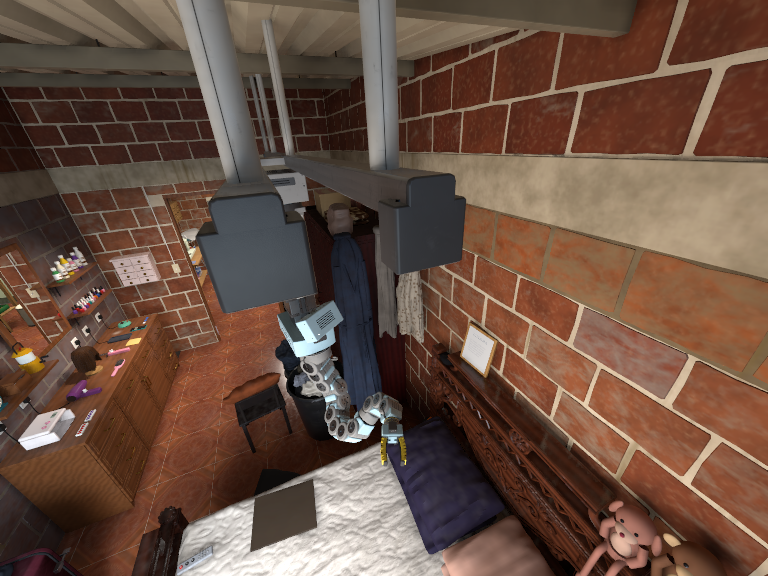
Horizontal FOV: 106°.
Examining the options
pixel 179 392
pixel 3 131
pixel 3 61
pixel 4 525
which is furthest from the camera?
pixel 179 392

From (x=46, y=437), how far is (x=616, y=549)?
3143 mm

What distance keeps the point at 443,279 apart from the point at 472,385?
26.05 inches

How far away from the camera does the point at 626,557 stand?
95.7cm

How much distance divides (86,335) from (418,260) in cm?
396.8

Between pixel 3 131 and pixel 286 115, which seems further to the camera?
pixel 3 131

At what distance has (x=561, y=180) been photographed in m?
0.97

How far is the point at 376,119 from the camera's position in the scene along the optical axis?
0.28 metres

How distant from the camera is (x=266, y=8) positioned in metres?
0.76

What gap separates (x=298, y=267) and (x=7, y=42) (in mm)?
1915

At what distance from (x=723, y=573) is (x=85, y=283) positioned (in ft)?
15.30

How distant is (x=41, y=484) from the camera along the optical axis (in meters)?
1.93

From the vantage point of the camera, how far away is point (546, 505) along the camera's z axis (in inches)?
49.76

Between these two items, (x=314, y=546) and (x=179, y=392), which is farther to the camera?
(x=179, y=392)

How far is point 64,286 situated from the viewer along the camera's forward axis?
2.71 metres

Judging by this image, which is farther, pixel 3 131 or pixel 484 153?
pixel 3 131

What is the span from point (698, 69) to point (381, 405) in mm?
1323

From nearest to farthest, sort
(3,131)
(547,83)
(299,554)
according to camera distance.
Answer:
1. (547,83)
2. (299,554)
3. (3,131)

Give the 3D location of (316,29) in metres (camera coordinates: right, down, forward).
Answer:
(-0.241, -0.922, 1.024)

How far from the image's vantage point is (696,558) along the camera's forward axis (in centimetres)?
76.3

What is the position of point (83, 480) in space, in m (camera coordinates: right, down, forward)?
(-2.124, 1.361, 2.029)

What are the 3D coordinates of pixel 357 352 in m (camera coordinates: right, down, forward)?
(-0.210, 0.512, 2.277)

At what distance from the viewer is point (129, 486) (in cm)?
224.7
